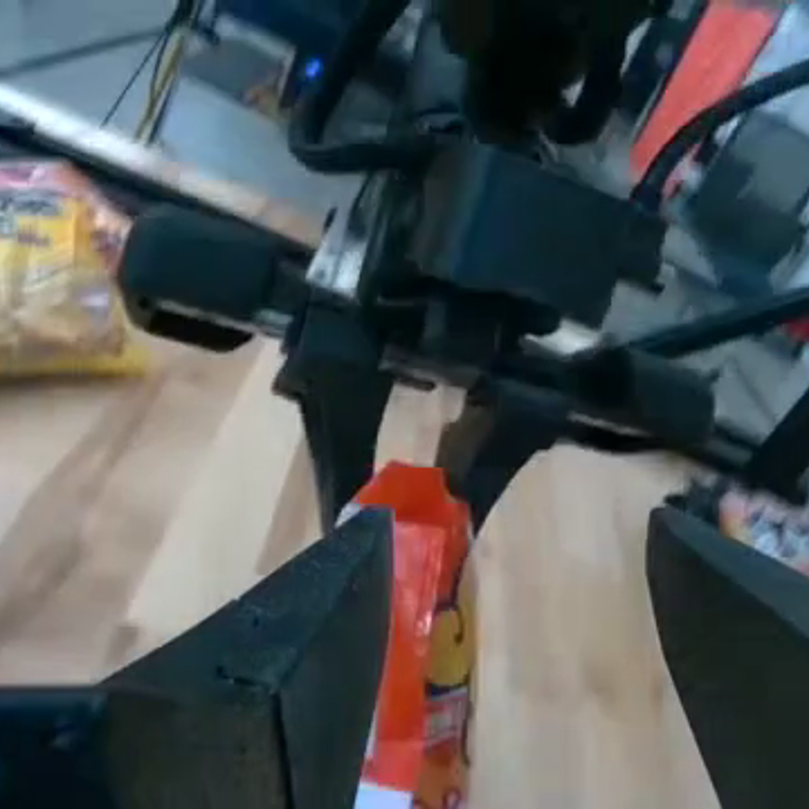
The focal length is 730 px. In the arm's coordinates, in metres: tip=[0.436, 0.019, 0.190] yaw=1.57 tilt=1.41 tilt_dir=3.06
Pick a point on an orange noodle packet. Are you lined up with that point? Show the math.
Orange noodle packet: at (416, 641)
Spot straight below the gripper: below the picture
Offset right in the picture ≈ 0.001 m
Offset up in the picture ≈ 0.018 m
Picture right, in the arm's axes = (cos(yaw), sin(yaw)) = (cos(1.57), sin(1.57)) = (0.001, 1.000)
Picture up, in the arm's axes = (-sin(yaw), cos(yaw)) = (-1.000, 0.001)
Move = offset right × picture right + offset up × picture up = 0.001 × (0.001, 1.000) + 0.018 × (-1.000, 0.001) = (-0.018, 0.001) m
Goal = tip + move = (0.436, 0.019) + (-0.018, 0.001) = (0.418, 0.020) m
Distance to move = √((-0.018)² + 0.001²) = 0.018 m
Lined up (within 0.02 m)? 0.018 < 0.02, so yes
